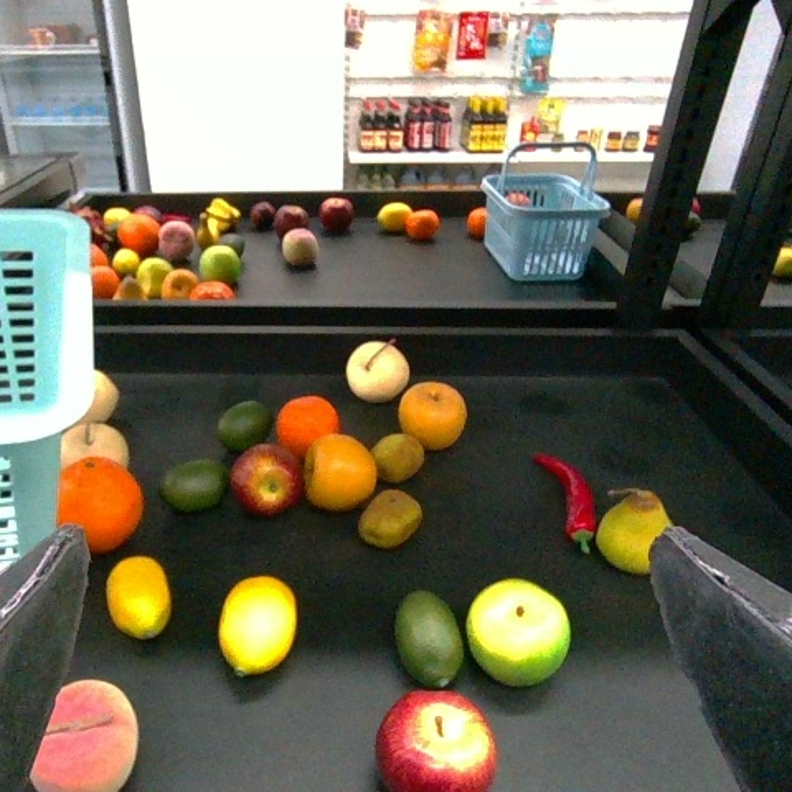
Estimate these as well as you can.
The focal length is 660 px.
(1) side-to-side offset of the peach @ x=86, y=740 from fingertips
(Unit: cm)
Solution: Just about 16.5 cm to the left.
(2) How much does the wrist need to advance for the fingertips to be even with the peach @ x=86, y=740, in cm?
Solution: 20.0 cm from the fingertips.
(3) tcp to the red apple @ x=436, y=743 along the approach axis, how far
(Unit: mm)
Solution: About 201 mm along the axis.
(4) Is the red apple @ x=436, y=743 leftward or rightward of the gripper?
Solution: Going by the photo, right.
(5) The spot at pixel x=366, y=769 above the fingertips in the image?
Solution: No.
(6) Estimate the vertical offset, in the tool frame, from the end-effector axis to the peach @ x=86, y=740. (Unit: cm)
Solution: For the arm to point straight at the peach @ x=86, y=740, its up/down shift in the gripper's frame is 36.2 cm down.
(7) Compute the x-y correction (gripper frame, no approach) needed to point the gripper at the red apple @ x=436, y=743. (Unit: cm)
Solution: Go 7.9 cm to the right and 36.4 cm down.
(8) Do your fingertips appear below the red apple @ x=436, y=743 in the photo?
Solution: No.
